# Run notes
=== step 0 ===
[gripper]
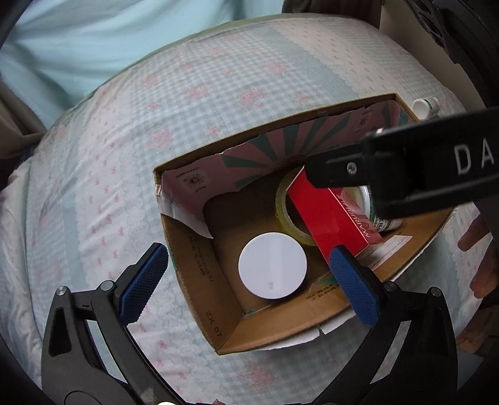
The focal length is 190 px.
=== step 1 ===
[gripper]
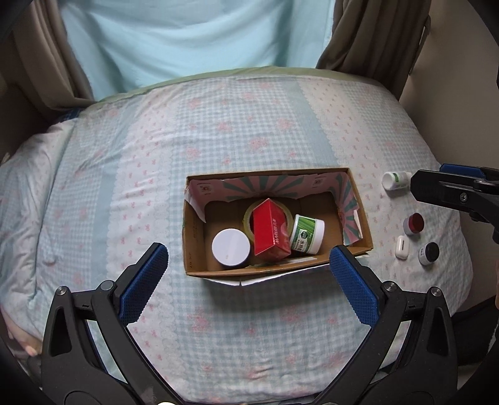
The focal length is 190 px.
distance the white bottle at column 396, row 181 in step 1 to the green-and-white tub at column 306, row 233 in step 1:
11.8 inches
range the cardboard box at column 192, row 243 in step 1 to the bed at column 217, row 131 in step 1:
12.6 inches
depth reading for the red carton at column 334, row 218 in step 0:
5.9 inches
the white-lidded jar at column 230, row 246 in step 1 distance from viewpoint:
13.0 inches
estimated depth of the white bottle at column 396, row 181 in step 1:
15.2 inches
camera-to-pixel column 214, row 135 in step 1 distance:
19.6 inches
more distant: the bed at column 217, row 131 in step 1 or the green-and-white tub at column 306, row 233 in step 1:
The bed
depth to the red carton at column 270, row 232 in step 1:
11.6 inches
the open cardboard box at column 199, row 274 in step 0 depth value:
6.1 inches
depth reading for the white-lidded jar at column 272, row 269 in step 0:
6.9 inches
